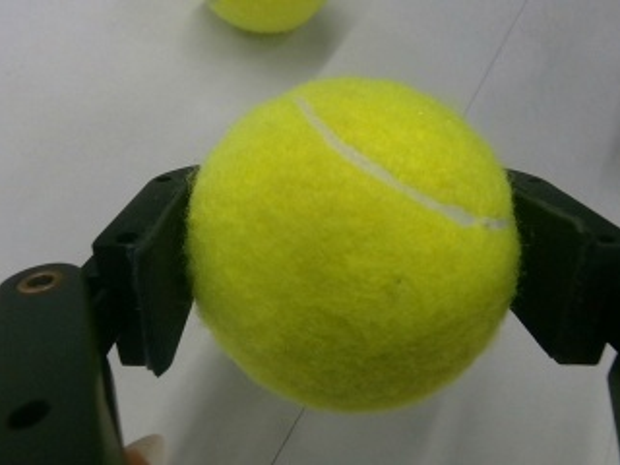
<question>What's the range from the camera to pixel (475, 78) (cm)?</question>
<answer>20.4</answer>
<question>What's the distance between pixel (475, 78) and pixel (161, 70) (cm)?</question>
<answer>14.7</answer>
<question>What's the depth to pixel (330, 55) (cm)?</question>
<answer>19.9</answer>
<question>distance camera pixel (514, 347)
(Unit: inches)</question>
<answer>5.7</answer>
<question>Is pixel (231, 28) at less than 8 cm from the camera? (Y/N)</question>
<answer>N</answer>
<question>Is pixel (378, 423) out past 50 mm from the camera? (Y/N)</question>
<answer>Y</answer>
